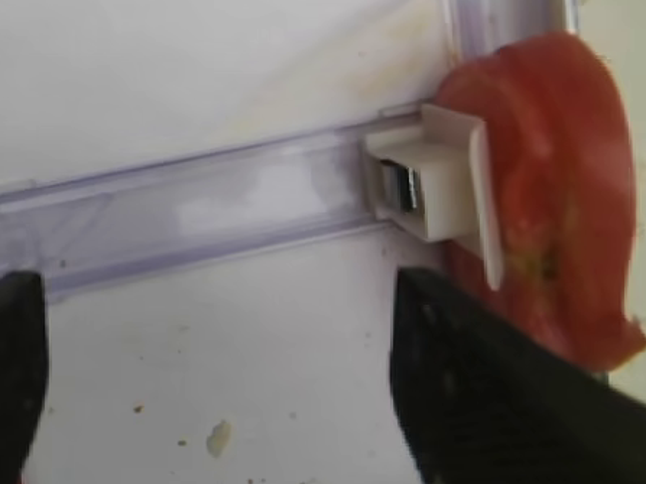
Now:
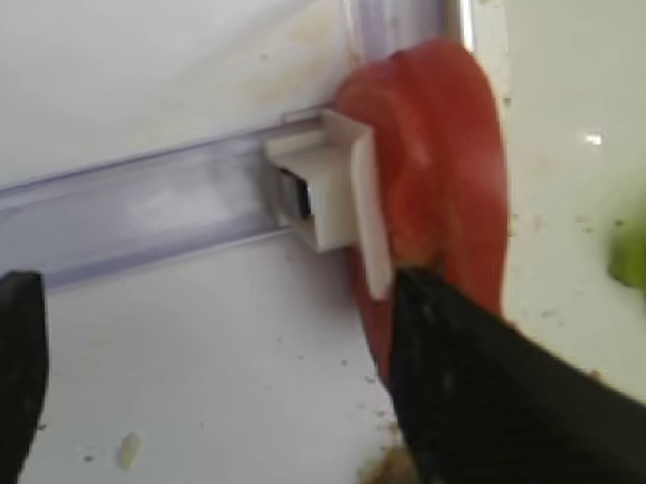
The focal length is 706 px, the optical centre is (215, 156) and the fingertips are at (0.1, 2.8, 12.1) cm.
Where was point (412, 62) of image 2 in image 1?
[522, 55]
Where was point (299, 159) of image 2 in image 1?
[402, 152]
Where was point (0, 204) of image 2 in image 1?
[103, 188]
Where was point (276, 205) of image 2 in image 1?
[374, 198]
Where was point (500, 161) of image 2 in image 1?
[627, 151]
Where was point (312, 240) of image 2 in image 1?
[421, 231]
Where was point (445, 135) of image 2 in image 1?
[566, 125]
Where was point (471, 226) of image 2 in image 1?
[593, 217]
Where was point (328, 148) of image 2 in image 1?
[427, 142]
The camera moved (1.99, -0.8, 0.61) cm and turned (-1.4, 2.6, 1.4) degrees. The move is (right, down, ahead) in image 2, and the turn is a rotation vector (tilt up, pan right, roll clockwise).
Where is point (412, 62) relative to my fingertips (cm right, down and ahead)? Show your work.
Same point in image 1: (522, 55)
Lens distortion: small
Without the rotation = (522, 55) rotated by (1.4, -2.6, -1.4) degrees = (483, 32)
Shift in x = 483 − 412 = 71 px
Pixels from centre = 483 − 215 = 268 px
Depth = (focal length × move right − pixels from centre × move ahead) ÷ shift = (706 × 1.99 − 268 × 0.61) ÷ 71 = (1404.94 − 163.48) ÷ 71 = 1241.46 ÷ 71 = 17.5 cm
Right of the camera = (x − centre x) × depth ÷ focal length = (412 − 215) × 17.5 ÷ 706 = 4.9 cm
Down from the camera = (y − centre y) × depth ÷ focal length = (62 − 156) × 17.5 ÷ 706 = -2.3 cm
From the fingertips = (right, down, depth) − fingertips = (4.9, -2.3, 17.5) − (0.1, 2.8, 12.1) = (4.8, -5.1, 5.4) cm
If I closed now, would that point be between the fingertips? no
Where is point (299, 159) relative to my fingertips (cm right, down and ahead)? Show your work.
Same point in image 1: (402, 152)
Lens distortion: small
Without the rotation = (402, 152) rotated by (1.4, -2.6, -1.4) degrees = (368, 131)
Shift in x = 368 − 299 = 69 px
Pixels from centre = 368 − 215 = 153 px
Depth = (focal length × move right − pixels from centre × move ahead) ÷ shift = (706 × 1.99 − 153 × 0.61) ÷ 69 = (1404.94 − 93.33) ÷ 69 = 1311.61 ÷ 69 = 19.0 cm
Right of the camera = (x − centre x) × depth ÷ focal length = (299 − 215) × 19.0 ÷ 706 = 2.3 cm
Down from the camera = (y − centre y) × depth ÷ focal length = (159 − 156) × 19.0 ÷ 706 = 0.1 cm
From the fingertips = (right, down, depth) − fingertips = (2.3, 0.1, 19.0) − (0.1, 2.8, 12.1) = (2.2, -2.7, 6.9) cm
If I closed now, would that point be between the fingertips? no
